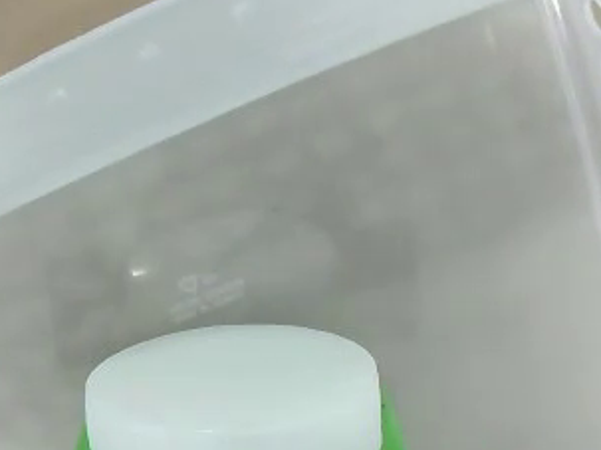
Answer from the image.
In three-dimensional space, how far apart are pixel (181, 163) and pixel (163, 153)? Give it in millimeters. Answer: 4 mm
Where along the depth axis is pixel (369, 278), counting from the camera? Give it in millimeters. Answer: 160 mm
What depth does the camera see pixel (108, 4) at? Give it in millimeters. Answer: 135 mm
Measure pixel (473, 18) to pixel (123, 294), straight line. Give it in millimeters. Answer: 96 mm
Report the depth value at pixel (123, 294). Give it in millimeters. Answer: 154 mm
